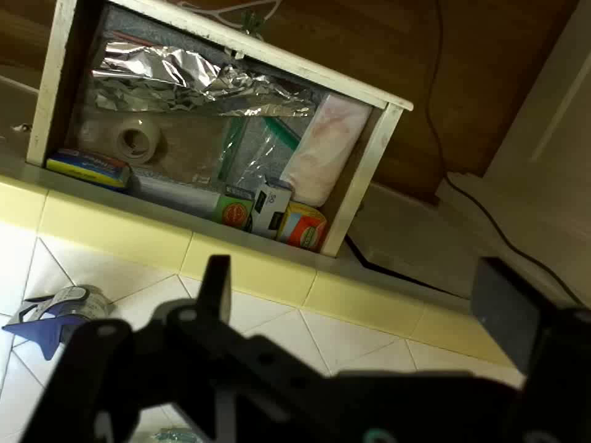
Operator: So which is further, pixel (55, 319) or the boxes at (271, 213)? Tell me briefly.
Robot: The boxes at (271, 213) are farther.
Operator: Estimate the distance from the camera to the blue box at (85, 165). Tell me briefly.
Robot: It's about 577 millimeters away.
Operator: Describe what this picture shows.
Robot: A dark gripper hovers over a white tiled counter with yellow edging, beside a drawer holding foil, plastic bags, a roll of tape and several small boxes.
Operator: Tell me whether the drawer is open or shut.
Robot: The drawer is open.
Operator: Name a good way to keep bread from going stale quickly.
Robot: Keep it sealed in a bag or a bread box.
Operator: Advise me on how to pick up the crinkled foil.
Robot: Grip it lightly to avoid tearing it.
